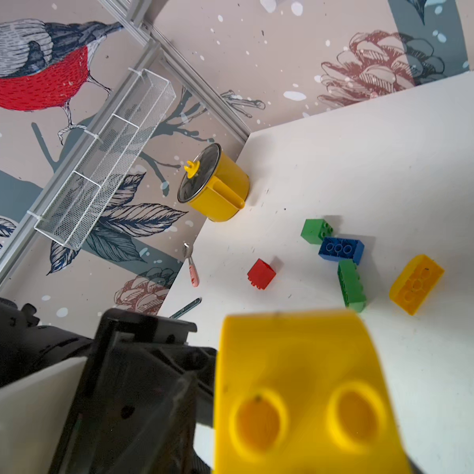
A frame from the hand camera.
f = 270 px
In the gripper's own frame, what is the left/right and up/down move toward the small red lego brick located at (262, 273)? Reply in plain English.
The sideways and vertical offset from the gripper's axis to the small red lego brick located at (262, 273) is 0.7 centimetres to the left and 19.6 centimetres down.
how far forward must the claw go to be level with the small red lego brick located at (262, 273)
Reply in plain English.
The remaining forward travel before the fingers are even with the small red lego brick located at (262, 273) is 35.2 centimetres.
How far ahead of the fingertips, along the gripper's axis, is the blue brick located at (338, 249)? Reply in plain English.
Along where the gripper points, the separation between its tips and the blue brick located at (338, 249) is 30.4 centimetres.
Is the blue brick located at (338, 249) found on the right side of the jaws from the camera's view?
Yes.
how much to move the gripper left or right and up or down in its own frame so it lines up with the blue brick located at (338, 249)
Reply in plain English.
The in-plane displacement from the gripper axis to the blue brick located at (338, 249) amounts to 11.4 centimetres to the right and 11.9 centimetres down.
